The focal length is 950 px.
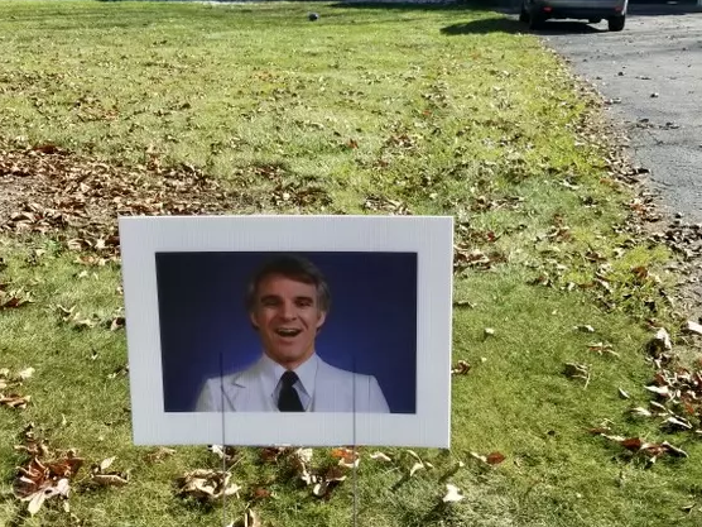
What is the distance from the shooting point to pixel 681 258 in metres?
5.86

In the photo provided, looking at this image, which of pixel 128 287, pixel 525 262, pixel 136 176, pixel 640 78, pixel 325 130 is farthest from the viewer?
pixel 640 78

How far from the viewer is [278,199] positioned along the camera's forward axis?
6.86m

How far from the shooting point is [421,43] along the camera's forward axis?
1619 cm

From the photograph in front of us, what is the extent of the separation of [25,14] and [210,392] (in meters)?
20.1

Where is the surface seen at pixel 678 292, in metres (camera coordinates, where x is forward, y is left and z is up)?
(5.30, -1.81, -0.16)

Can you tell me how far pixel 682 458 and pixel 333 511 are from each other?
53.5 inches

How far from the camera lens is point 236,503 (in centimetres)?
341

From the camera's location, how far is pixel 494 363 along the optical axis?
4472 mm

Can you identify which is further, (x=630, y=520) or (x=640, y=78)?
(x=640, y=78)

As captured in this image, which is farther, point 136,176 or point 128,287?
point 136,176

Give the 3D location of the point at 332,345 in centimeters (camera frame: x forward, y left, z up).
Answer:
(259, 5, -22)

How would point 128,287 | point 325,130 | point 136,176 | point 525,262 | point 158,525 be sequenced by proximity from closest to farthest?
point 128,287 → point 158,525 → point 525,262 → point 136,176 → point 325,130

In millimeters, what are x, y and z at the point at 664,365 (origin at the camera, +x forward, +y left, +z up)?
(4435, -1447, -470)

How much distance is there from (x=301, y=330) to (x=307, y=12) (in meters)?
20.8

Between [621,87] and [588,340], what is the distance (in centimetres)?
838

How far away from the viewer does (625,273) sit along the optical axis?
5.56m

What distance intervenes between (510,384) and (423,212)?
251cm

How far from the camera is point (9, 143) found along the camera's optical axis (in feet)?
27.4

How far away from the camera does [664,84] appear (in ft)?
41.3

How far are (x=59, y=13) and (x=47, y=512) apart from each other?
19.7 meters

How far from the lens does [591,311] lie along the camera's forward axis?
16.5ft

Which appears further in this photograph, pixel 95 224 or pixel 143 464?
pixel 95 224
